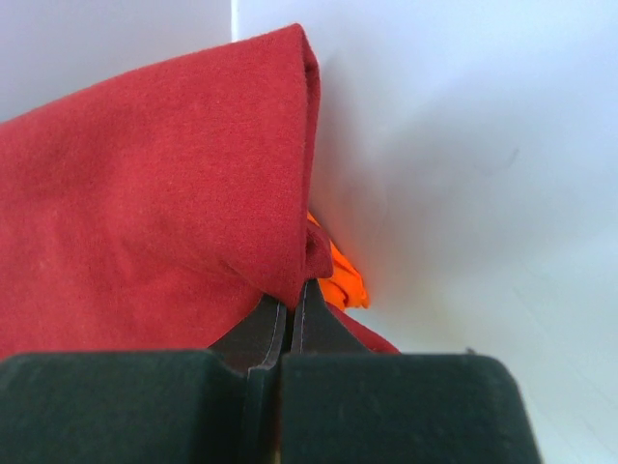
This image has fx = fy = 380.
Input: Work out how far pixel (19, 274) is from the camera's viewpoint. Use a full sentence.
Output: Pixel (19, 274) appears at a camera distance of 190 millimetres.
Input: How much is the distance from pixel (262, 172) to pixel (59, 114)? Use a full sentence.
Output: The 3D distance between pixel (262, 172) and pixel (59, 114) comes to 105 millimetres.
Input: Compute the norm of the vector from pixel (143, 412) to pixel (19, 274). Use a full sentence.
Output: The straight-line distance between pixel (143, 412) and pixel (19, 274) is 209 millimetres.
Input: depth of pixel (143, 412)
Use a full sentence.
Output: Pixel (143, 412) sits 31 millimetres from the camera.
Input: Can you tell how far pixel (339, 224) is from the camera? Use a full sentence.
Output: The z-distance from the camera to pixel (339, 224) is 254 millimetres.
